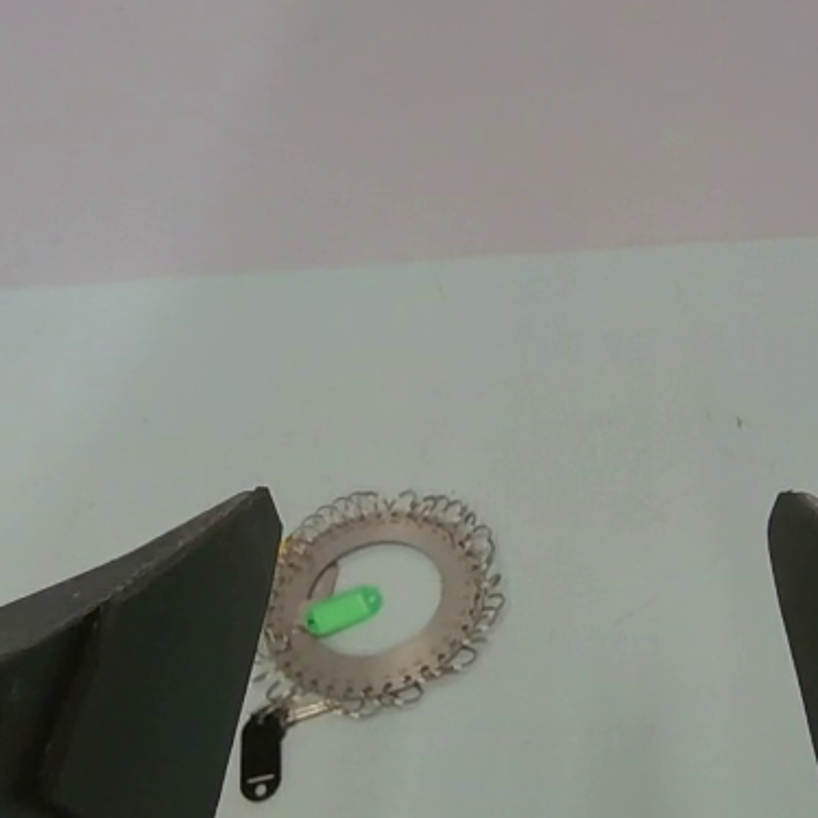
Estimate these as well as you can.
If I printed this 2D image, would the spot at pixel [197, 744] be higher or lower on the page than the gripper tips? Lower
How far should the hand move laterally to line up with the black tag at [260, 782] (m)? Left: 0.144 m
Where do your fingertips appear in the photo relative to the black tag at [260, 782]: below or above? Above
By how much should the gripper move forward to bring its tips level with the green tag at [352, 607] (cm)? 15.9 cm
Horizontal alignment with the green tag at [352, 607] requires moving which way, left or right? Left
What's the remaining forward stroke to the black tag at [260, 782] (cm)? 5.2 cm
